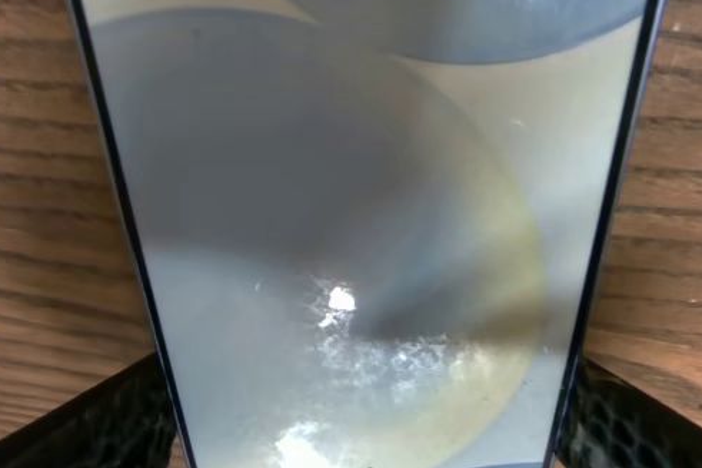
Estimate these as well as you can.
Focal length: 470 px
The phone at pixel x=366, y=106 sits 57 millimetres from the gripper's fingertips.
